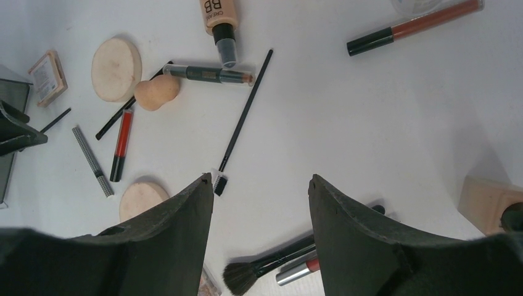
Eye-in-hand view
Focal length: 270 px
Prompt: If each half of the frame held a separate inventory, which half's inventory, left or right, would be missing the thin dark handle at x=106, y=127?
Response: right

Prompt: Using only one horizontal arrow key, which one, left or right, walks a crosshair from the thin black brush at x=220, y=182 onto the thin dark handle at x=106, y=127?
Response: left

